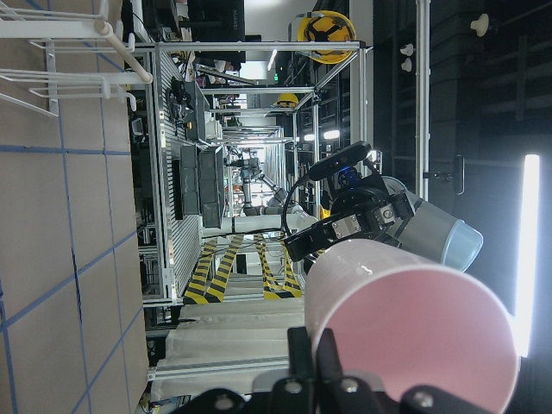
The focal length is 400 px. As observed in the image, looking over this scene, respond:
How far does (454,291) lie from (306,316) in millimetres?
64

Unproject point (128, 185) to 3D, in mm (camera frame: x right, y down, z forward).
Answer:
(-445, -60, 1169)

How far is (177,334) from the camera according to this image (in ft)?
8.300

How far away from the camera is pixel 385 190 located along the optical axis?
496mm

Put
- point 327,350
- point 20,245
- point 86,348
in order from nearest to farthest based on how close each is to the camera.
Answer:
1. point 327,350
2. point 20,245
3. point 86,348

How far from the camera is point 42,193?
2.181ft

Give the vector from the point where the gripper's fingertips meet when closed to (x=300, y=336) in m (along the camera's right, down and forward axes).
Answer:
(-0.004, -0.010, -0.013)

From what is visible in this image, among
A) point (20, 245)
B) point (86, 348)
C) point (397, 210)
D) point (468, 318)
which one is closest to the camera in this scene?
point (468, 318)

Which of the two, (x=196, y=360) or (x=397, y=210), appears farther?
(x=196, y=360)

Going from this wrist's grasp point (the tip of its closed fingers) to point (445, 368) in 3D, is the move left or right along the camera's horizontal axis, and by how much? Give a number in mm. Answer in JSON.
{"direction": "right", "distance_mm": 64}

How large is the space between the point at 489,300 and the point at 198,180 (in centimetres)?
189.5

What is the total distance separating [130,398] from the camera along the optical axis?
1.098m

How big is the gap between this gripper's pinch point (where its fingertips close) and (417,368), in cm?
6.6

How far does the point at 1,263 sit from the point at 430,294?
1.893 feet

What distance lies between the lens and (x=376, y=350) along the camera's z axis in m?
0.204

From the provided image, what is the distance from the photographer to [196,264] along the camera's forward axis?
2436mm

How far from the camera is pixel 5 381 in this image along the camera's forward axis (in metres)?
0.538

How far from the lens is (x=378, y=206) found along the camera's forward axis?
41.0cm

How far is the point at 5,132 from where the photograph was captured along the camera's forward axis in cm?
56.7

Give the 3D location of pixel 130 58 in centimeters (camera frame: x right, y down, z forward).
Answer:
(-22.1, -22.0, 59.0)

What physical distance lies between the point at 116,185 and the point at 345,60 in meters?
1.288

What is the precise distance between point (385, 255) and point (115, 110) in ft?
3.502

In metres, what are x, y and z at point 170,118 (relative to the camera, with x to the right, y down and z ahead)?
(-0.530, -0.425, 1.932)

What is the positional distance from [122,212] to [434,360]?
1053 millimetres

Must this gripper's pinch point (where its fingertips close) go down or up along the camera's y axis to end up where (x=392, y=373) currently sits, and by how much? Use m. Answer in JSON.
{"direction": "down", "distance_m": 0.024}

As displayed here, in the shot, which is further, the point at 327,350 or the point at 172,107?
the point at 172,107

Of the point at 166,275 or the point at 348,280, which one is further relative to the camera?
the point at 166,275
